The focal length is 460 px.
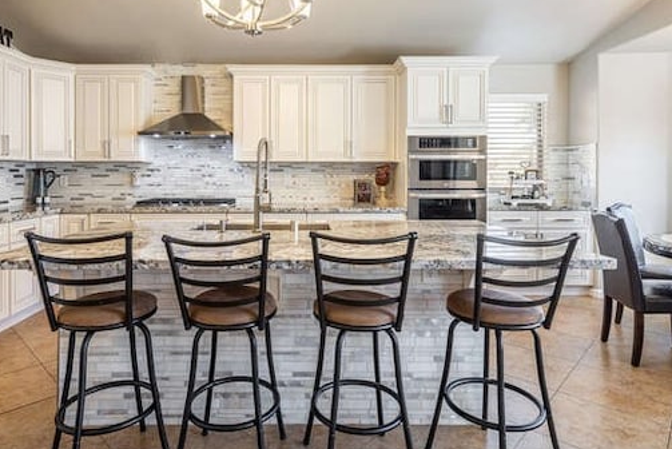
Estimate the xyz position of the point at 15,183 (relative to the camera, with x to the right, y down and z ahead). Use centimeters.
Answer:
(-326, -41, 451)

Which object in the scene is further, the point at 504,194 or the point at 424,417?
the point at 504,194

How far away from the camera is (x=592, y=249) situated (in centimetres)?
501

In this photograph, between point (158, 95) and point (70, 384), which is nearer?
point (70, 384)

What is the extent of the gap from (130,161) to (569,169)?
4.77 meters

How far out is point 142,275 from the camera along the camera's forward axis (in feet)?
7.17

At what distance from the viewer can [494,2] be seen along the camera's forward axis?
13.5 ft

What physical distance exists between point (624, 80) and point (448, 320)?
389cm

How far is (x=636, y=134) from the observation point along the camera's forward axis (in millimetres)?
4788

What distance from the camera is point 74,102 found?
14.8ft

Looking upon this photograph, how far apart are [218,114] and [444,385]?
390 cm

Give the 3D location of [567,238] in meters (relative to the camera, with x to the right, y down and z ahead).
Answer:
(0.83, 0.05, 1.71)

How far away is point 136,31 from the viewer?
14.2 ft

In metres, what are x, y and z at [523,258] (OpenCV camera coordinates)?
(0.74, 0.13, 1.86)

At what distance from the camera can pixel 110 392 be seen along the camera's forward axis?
224 cm

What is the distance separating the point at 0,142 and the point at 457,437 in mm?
4181

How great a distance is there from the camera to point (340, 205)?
5.09 m

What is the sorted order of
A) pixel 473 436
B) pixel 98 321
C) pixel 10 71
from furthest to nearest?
pixel 10 71 > pixel 473 436 > pixel 98 321

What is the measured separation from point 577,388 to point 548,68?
3795 millimetres

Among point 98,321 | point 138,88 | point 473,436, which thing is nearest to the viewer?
point 98,321

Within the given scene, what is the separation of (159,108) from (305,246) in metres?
3.54

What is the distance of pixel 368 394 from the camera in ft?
7.64

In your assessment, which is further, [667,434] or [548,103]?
[548,103]
